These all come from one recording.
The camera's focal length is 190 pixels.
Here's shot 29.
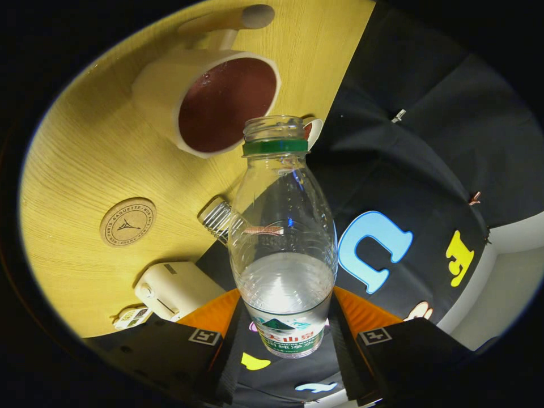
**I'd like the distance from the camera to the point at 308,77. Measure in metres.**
About 0.299 meters from the camera.

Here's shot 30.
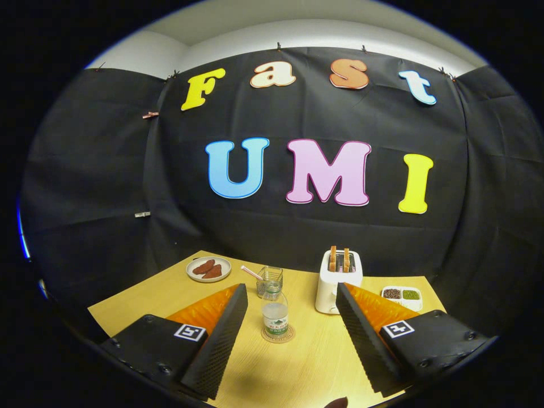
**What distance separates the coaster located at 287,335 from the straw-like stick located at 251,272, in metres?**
The distance is about 0.248 meters.

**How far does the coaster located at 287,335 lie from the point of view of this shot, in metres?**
0.358 meters, roughly.

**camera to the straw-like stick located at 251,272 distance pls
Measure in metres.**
It's about 0.541 meters away.

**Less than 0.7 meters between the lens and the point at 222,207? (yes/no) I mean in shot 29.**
yes

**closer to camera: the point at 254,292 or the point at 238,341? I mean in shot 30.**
The closer one is the point at 238,341.

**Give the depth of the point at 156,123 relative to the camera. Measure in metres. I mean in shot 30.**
Somewhere near 1.015 meters.

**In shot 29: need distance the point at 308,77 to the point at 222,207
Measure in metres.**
Roughly 0.370 meters in a straight line.

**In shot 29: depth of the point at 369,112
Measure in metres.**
Somewhere near 0.735 meters.

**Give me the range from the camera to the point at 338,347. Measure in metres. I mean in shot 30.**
It's 0.296 meters away.

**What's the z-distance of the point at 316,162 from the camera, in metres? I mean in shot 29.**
Depth: 0.738 meters.

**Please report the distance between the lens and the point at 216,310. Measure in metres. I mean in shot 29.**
0.098 meters, roughly.

